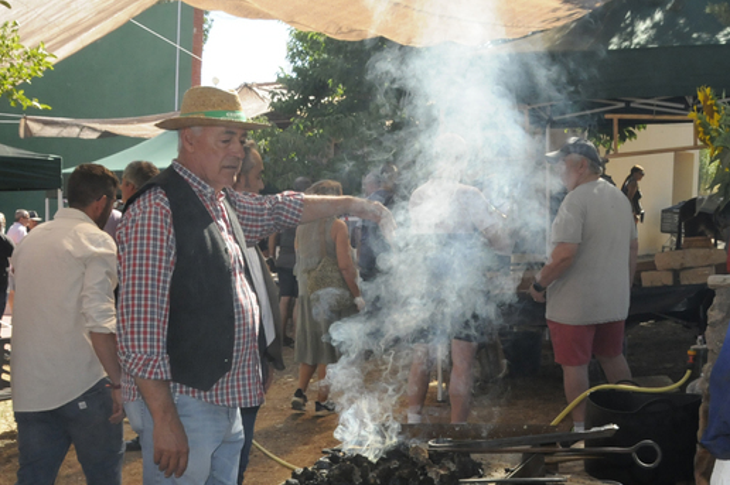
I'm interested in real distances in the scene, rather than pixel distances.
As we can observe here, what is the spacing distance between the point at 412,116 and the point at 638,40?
300cm

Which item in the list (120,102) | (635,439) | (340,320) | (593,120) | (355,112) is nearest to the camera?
(635,439)

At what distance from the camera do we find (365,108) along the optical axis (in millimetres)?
16367

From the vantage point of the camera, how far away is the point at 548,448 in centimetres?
320

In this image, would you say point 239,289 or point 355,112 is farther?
point 355,112

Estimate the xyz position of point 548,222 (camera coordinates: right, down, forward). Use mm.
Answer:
(1835, -191, 9263)

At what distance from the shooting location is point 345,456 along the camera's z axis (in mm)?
3307

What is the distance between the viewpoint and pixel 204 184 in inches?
136

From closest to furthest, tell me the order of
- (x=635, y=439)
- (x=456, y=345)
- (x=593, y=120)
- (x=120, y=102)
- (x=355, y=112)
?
(x=635, y=439), (x=456, y=345), (x=593, y=120), (x=355, y=112), (x=120, y=102)

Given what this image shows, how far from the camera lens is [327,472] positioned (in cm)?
307

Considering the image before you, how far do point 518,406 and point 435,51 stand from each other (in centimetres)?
358

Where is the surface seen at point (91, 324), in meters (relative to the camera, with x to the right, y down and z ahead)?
(-1.24, 0.38, 4.24)

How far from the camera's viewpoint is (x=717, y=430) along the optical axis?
202cm

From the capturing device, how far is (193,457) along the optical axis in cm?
333

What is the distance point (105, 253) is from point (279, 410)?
4.28 metres

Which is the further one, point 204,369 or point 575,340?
point 575,340

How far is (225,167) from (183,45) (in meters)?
21.9

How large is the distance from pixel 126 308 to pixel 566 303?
3.59 m

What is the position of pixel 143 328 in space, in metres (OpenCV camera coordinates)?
(-0.75, 0.30, 3.16)

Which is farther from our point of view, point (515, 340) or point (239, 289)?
point (515, 340)

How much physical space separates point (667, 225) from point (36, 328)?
15.5 meters

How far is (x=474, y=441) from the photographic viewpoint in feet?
10.8

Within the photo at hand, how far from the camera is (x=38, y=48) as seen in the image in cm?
717
